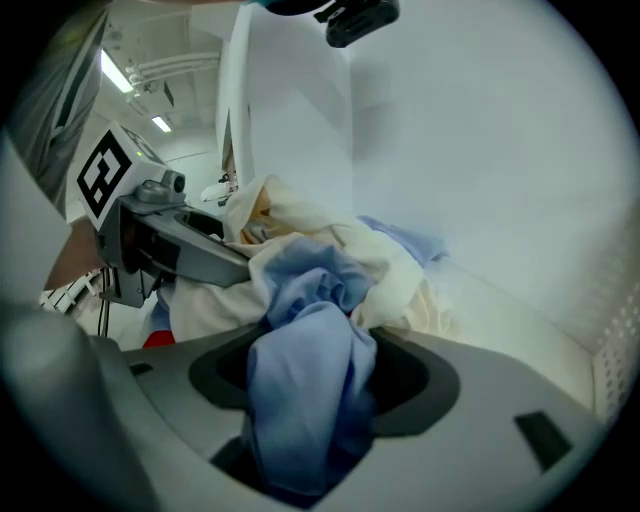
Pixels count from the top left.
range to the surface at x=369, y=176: 0.290 metres
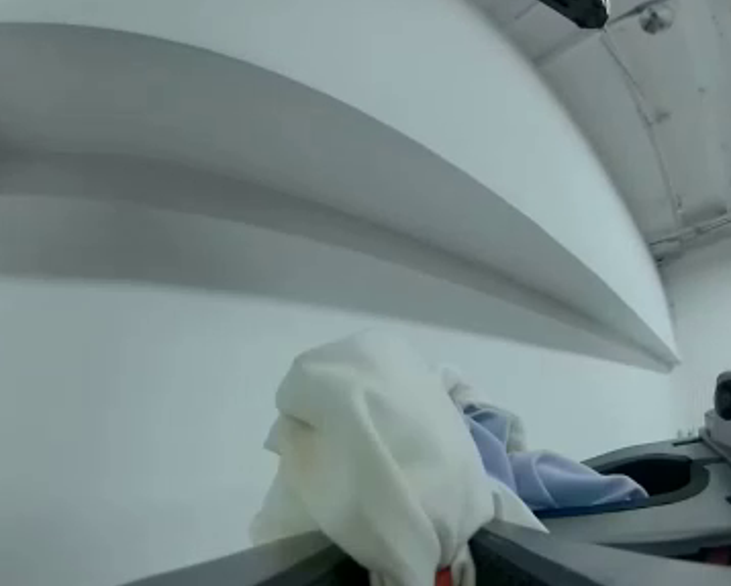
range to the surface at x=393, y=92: 0.319 metres
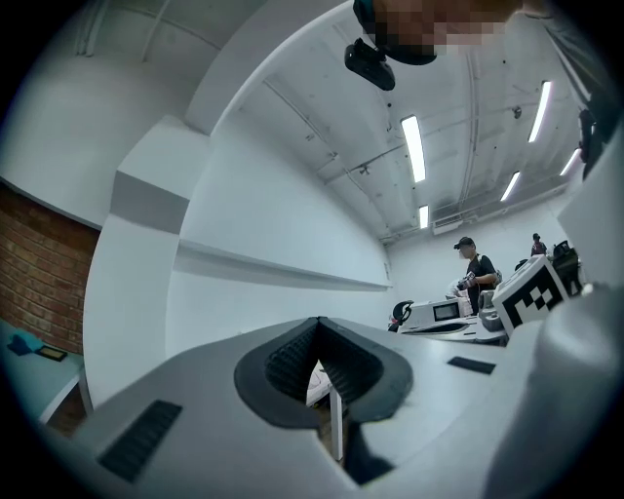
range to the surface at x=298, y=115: 1.378 metres
